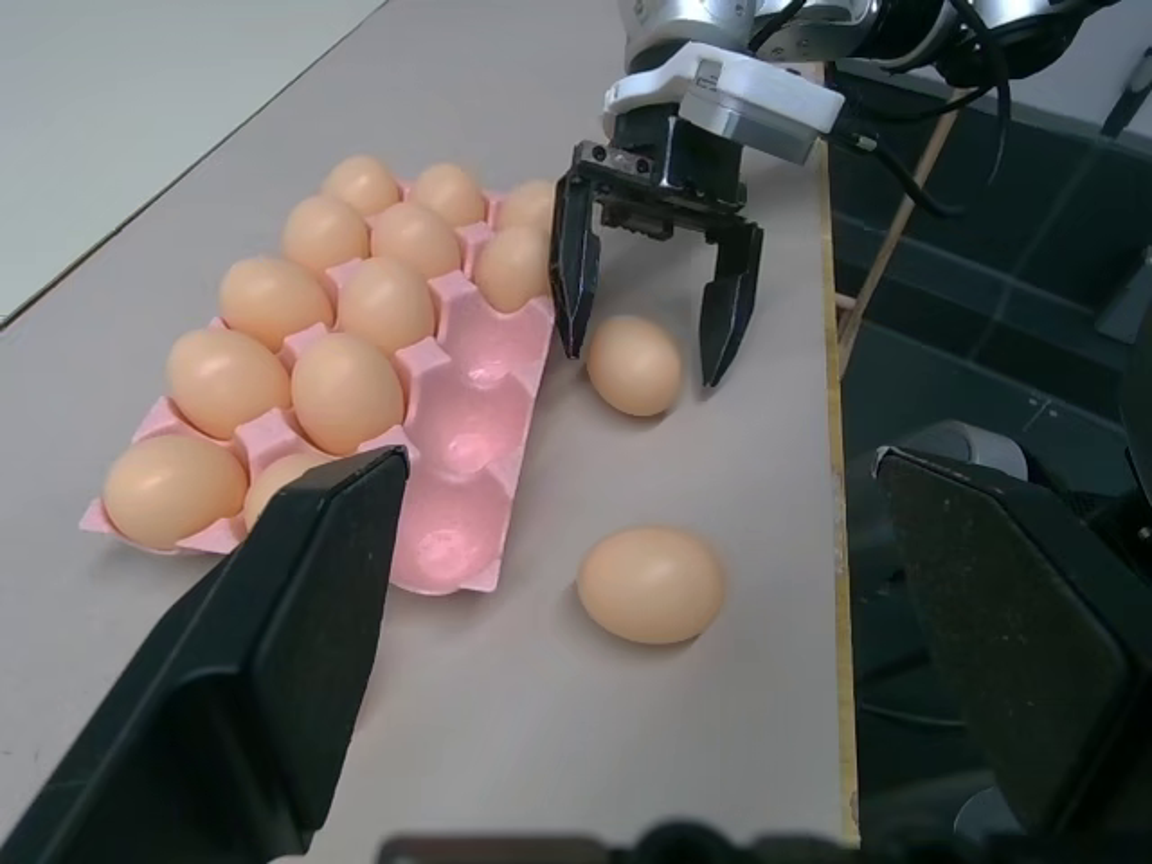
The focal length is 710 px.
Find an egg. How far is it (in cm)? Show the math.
Location: (650, 584)
Edge pixels: (578, 585), (724, 585)
Size in pixels = 724 - 578 = 146 px
Real size ≈ 4.7 cm
Distance from the camera = focal length × real size / size in pixels = 710 × 4.7 / 146 = 22.9 cm
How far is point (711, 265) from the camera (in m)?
0.378
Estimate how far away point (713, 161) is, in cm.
28.6
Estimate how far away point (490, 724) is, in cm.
21.5
